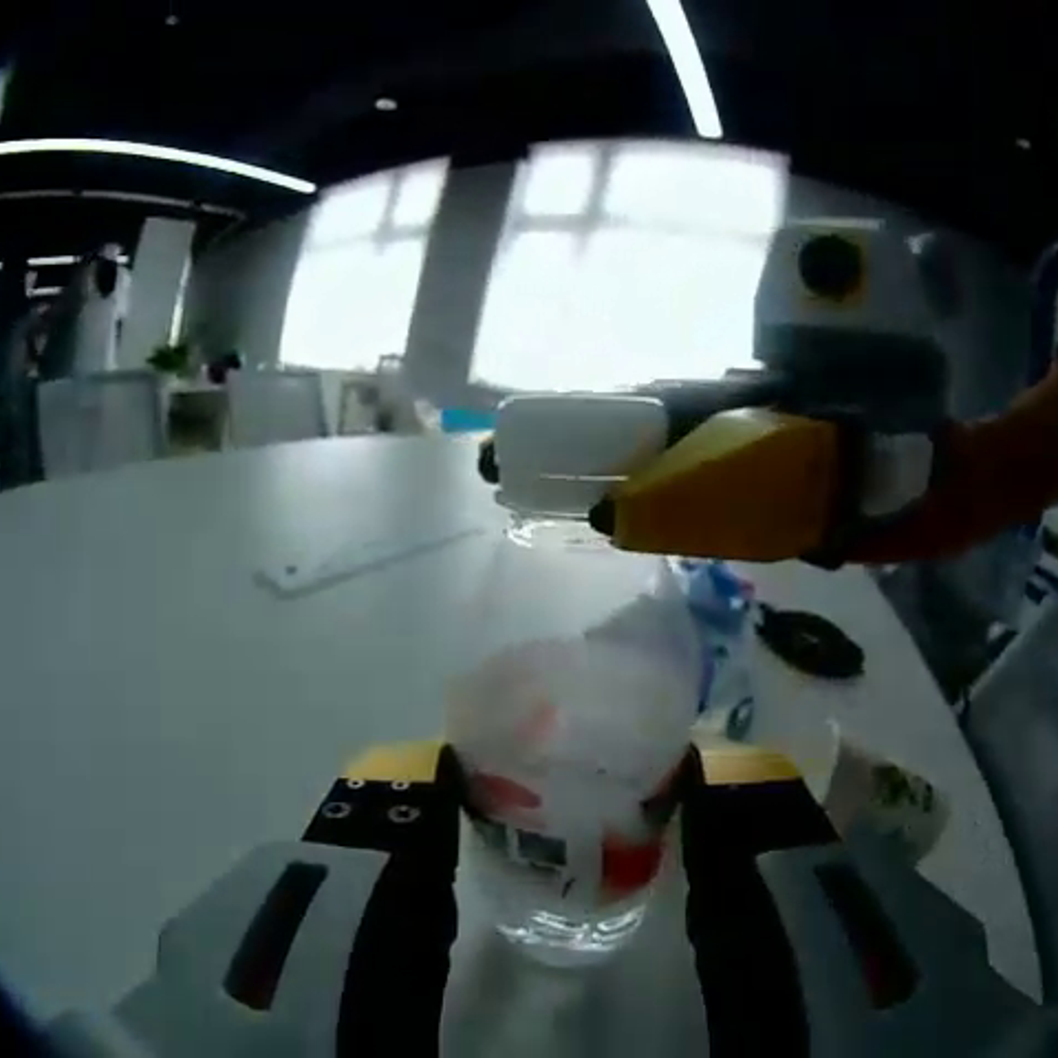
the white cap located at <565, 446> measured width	29 mm
